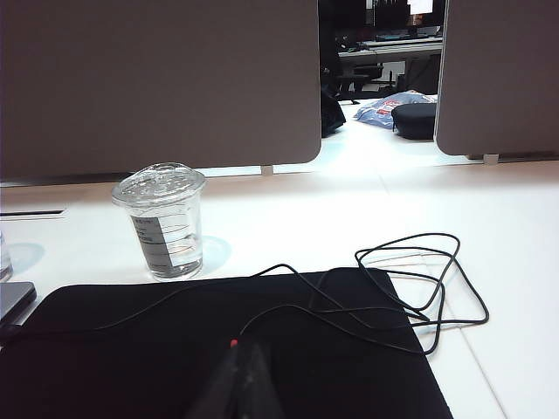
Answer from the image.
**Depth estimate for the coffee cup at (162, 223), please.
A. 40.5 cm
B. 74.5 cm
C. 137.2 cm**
A.

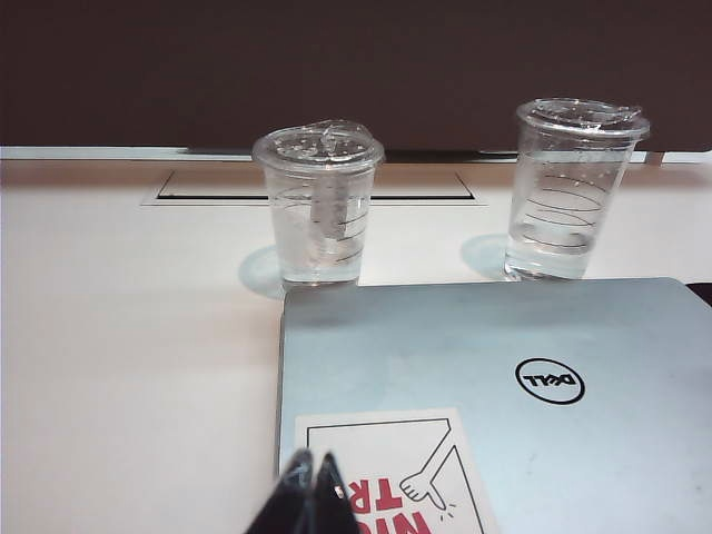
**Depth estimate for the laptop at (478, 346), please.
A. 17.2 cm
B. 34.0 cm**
B.

